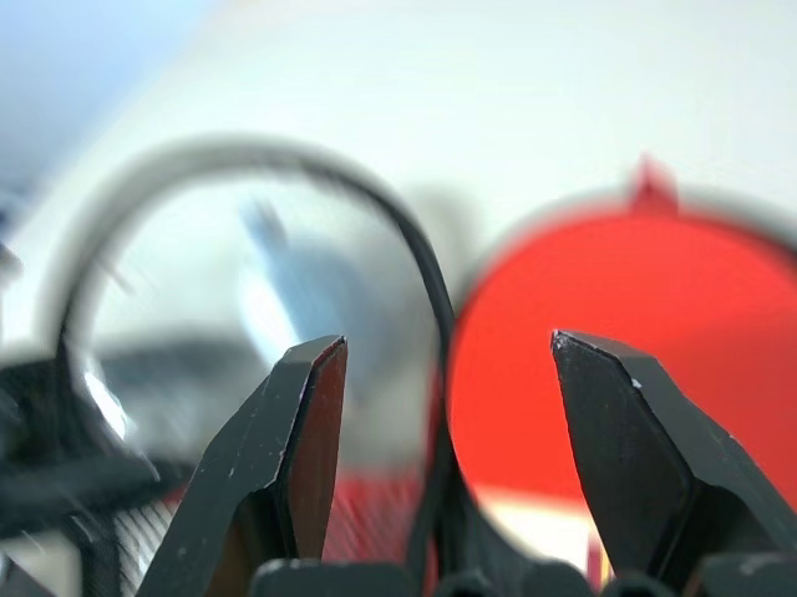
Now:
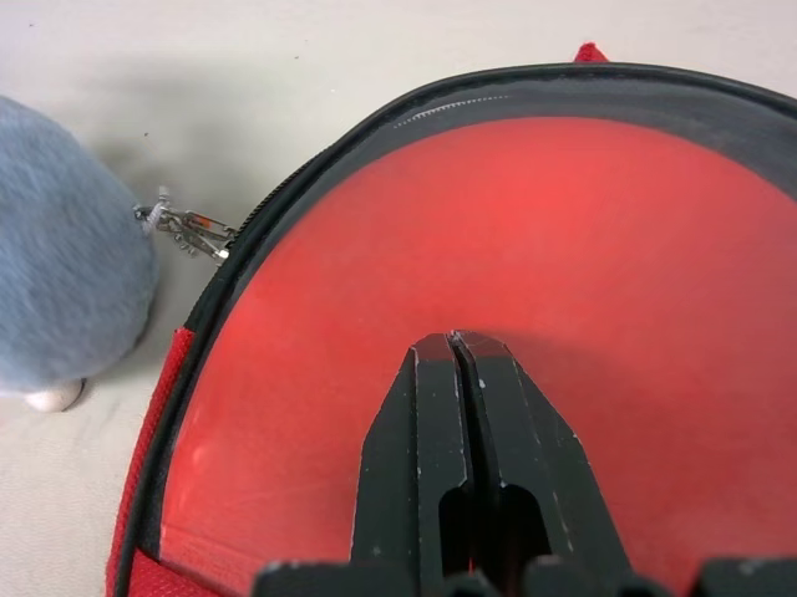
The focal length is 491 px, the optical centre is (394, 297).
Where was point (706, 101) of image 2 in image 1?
[722, 222]
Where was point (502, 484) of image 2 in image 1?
on the gripper
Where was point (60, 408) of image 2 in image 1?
hidden
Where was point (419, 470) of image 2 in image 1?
on the gripper
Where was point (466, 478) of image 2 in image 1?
on the gripper
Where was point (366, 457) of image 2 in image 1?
on the gripper
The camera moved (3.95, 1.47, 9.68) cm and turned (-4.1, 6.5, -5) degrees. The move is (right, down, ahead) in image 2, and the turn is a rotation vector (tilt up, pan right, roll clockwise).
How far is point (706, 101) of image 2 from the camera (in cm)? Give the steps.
Same point in image 1: (722, 222)
Lens distortion: small
With the camera's turn undone = (722, 222) rotated by (4.1, -6.5, 5) degrees = (656, 217)
Shift in y = 217 − 101 = 116 px
Pixels from centre = 217 − 297 = -80 px
Depth = (focal length × move down − pixels from centre × move ahead) ÷ shift = (491 × 1.47 − (-80) × 9.68) ÷ 116 = (721.77 − (-774.4)) ÷ 116 = 1496.17 ÷ 116 = 12.9 cm
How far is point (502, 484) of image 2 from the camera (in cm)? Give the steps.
Same point in image 1: it moves with the camera, so can't triangulate
Estimated depth ≈ 6.1 cm
